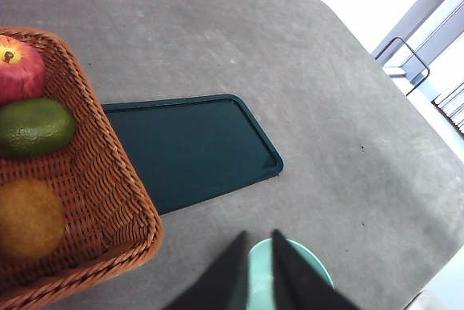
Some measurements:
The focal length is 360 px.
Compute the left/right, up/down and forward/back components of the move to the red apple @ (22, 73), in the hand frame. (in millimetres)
232 mm to the left, 18 mm up and 253 mm forward in the gripper frame.
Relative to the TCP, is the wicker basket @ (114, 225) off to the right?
nope
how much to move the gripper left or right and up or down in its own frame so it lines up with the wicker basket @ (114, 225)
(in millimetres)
The sideways and vertical offset from the gripper's axis to the wicker basket @ (114, 225) is 144 mm to the left and 120 mm down.
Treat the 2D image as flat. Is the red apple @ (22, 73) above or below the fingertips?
In the 2D image, the red apple @ (22, 73) is above the fingertips.
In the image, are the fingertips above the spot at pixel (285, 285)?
Yep.
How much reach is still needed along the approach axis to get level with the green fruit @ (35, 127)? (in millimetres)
Something like 226 mm.
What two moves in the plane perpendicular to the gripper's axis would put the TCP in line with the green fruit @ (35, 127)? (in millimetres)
To line the gripper up with the green fruit @ (35, 127) in its own frame, it should move 213 mm to the left and 28 mm down.
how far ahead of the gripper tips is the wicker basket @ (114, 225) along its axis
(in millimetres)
Estimated 204 mm.
